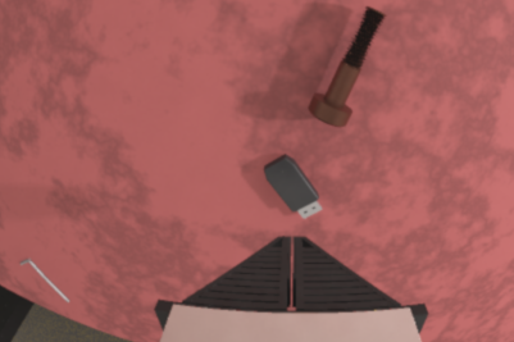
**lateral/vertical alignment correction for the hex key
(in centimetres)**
left 26.2 cm, down 12.2 cm

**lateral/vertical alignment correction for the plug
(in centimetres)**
right 0.0 cm, up 0.5 cm

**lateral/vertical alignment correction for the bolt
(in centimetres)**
right 2.8 cm, up 7.4 cm

